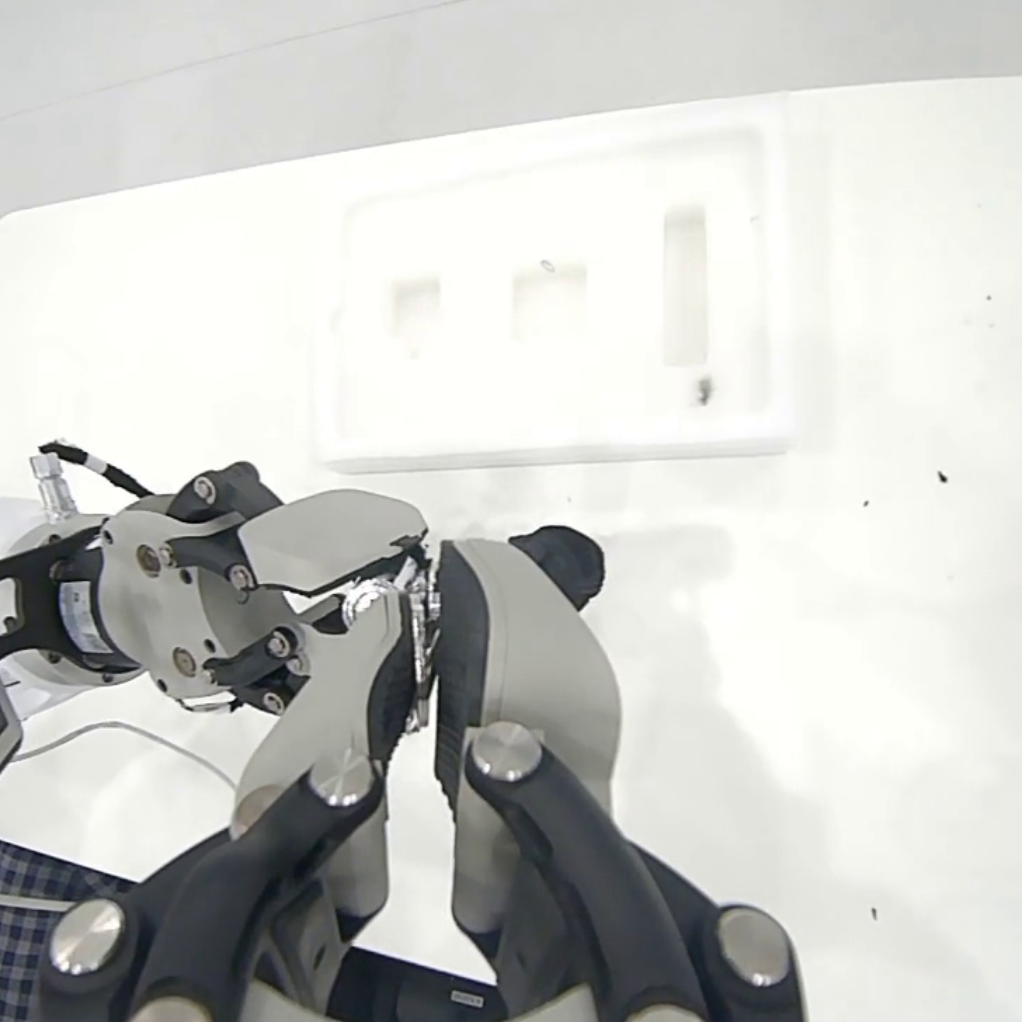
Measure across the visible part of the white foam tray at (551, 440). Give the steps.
True span: about 30.1 cm
Edge pixels: (328, 296), (790, 275)
Apparent span = sqrt((790 - 328)^2 + (296 - 275)^2) = 462 px
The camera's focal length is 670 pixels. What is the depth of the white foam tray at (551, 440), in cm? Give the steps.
Distance = focal length * true span / apparent span = 670 * 30.1 / 462 = 43.7 cm
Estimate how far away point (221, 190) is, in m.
0.541
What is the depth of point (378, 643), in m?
0.112
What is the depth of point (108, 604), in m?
0.251
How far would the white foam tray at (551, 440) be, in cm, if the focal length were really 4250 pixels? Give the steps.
Distance = focal length * true span / apparent span = 4250 * 30.1 / 462 = 276.9 cm
